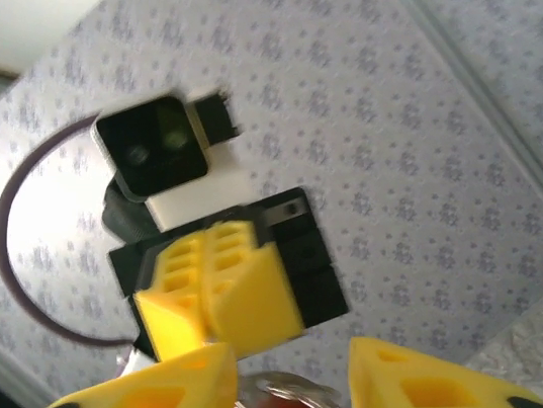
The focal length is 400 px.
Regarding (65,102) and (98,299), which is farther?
(98,299)

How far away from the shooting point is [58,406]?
66 millimetres

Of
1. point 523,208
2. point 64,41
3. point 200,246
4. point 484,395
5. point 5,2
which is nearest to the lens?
point 484,395

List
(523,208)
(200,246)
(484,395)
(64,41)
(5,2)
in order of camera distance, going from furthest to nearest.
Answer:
1. (5,2)
2. (523,208)
3. (64,41)
4. (200,246)
5. (484,395)

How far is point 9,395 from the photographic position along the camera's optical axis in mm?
777

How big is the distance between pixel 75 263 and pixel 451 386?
2.626 feet

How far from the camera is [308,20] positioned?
2.288 ft

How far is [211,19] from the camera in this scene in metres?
0.70

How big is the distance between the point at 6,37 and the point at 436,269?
2.64 meters

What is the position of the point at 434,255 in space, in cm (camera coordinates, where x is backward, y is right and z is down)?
(-76.3, 32.1, 10.2)

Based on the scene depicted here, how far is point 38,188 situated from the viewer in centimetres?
73.5

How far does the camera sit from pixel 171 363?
0.08 metres

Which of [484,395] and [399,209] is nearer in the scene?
[484,395]

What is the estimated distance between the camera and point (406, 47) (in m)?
0.70

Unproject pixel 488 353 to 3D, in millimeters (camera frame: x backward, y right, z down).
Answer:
(-707, 403, 278)

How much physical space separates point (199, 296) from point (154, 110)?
0.301ft

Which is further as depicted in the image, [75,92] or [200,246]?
[75,92]

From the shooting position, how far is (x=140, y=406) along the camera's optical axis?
2.88 inches

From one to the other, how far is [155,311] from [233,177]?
89 millimetres

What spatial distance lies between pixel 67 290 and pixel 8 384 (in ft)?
0.72

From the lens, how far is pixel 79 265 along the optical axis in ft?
2.48

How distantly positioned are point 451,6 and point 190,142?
62.3cm

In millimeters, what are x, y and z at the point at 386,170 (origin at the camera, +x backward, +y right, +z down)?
(-738, 218, -63)
